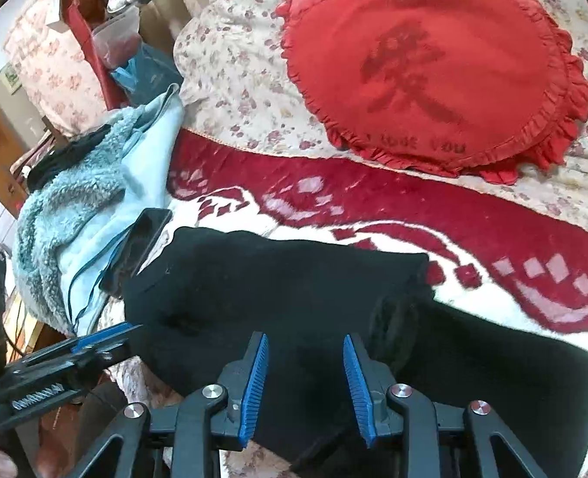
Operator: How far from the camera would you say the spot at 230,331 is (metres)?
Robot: 0.178 metres
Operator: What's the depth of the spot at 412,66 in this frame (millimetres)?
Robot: 231 millimetres
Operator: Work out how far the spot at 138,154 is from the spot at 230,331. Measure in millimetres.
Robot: 427 millimetres
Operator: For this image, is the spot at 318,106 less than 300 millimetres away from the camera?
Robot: no
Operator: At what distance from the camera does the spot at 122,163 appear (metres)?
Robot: 0.423 metres
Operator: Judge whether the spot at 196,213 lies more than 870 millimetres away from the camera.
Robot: no
